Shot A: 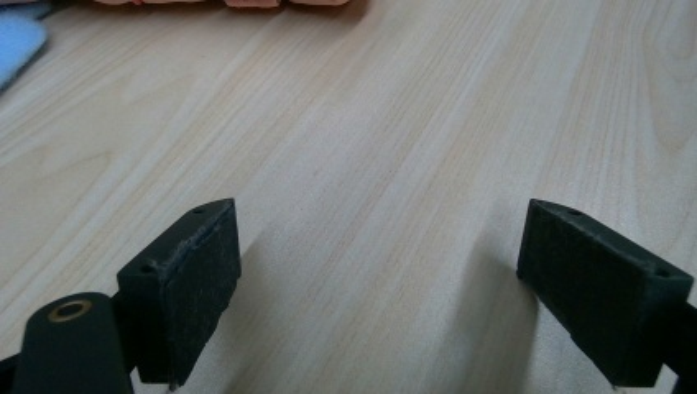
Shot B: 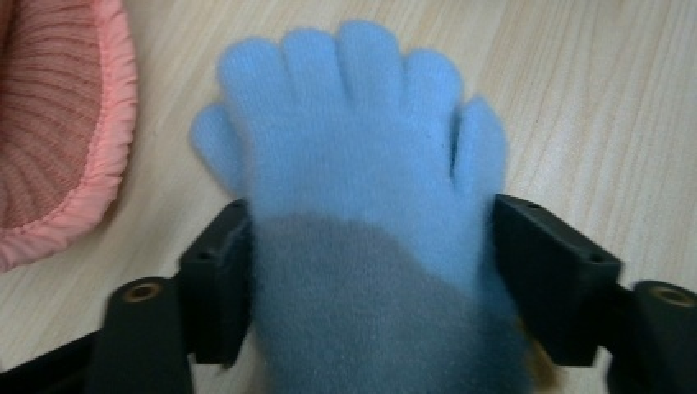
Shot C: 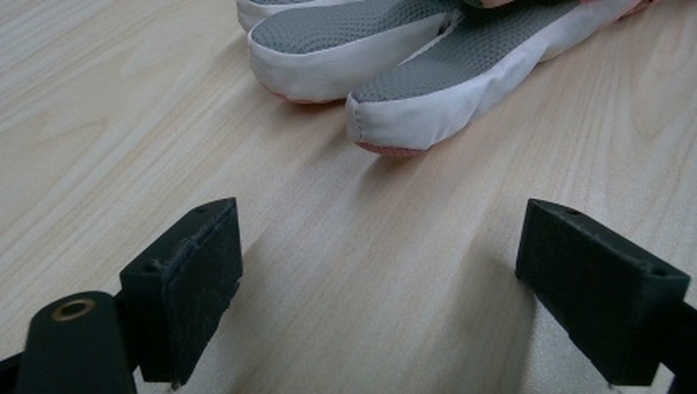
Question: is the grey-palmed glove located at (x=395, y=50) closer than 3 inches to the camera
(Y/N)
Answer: N

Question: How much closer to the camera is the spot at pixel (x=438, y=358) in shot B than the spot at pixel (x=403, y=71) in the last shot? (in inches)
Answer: 1.0 inches

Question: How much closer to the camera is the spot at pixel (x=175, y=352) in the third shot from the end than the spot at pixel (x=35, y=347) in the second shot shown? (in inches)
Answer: 1.5 inches

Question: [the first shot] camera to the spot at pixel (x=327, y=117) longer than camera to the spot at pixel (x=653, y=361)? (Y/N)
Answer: Y

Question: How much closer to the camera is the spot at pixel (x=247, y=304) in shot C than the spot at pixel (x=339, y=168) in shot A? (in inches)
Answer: 0.8 inches

